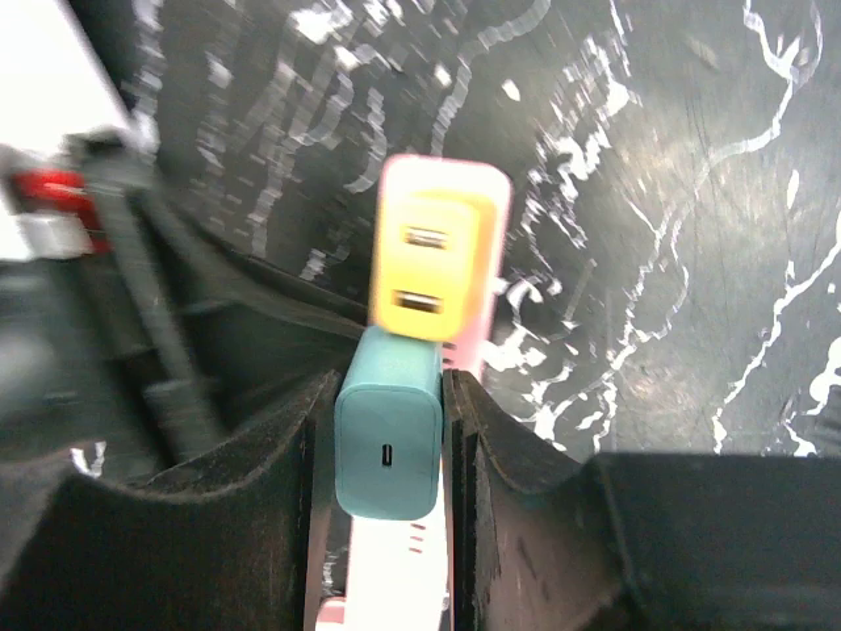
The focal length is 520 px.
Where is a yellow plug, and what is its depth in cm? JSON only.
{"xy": [439, 209], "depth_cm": 13.6}
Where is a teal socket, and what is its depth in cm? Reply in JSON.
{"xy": [389, 417], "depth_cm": 13.8}
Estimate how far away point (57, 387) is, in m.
0.120
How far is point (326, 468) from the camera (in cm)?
12.5
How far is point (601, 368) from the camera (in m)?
0.209
